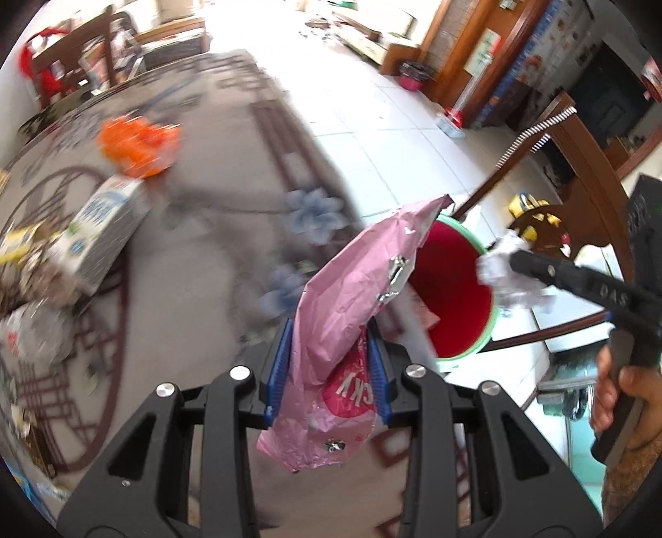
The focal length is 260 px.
The distance from the camera to the spot at pixel <541, 209> exceeds that to the glossy pink snack bag at <343, 331> by 11 in.
The spot at pixel <520, 260> has a depth from the camera of 6 in.
A string stretched from the spot at pixel <455, 137> to the glossy pink snack bag at <343, 331> would measure 83 in.
Measured from the camera, the spot at pixel <243, 242> is 9 in away.
Checking the spot at pixel <263, 297> against the spot at pixel <455, 137>, the farther from the camera turns out to be the spot at pixel <455, 137>.
Taking depth into account, the spot at pixel <541, 209> and the spot at pixel <263, 297> are 21 in apart.
